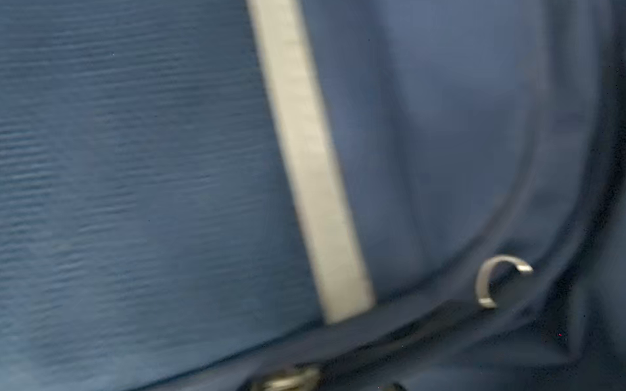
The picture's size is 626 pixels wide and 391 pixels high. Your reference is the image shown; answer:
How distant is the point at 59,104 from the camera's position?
3.65 inches

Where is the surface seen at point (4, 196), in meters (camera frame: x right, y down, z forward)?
(-0.062, 0.000, 0.092)

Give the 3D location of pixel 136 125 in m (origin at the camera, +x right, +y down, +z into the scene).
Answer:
(-0.038, -0.014, 0.095)

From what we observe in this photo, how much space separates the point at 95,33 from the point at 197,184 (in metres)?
0.037

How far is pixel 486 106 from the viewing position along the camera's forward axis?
0.100 metres

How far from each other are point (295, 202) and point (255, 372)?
0.115ft

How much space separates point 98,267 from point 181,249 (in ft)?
0.056

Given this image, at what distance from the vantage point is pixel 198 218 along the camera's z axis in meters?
0.098

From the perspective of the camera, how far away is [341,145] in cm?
10.0

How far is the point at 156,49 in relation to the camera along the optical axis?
0.095 metres

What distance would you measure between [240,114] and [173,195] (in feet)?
0.071

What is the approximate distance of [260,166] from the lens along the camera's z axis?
0.098 meters

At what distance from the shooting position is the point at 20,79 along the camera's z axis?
92mm

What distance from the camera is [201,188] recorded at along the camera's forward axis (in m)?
0.097

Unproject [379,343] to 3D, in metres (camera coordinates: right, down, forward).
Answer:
(0.016, 0.031, 0.105)

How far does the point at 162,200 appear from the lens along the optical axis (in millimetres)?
96

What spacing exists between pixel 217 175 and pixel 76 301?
0.122 ft
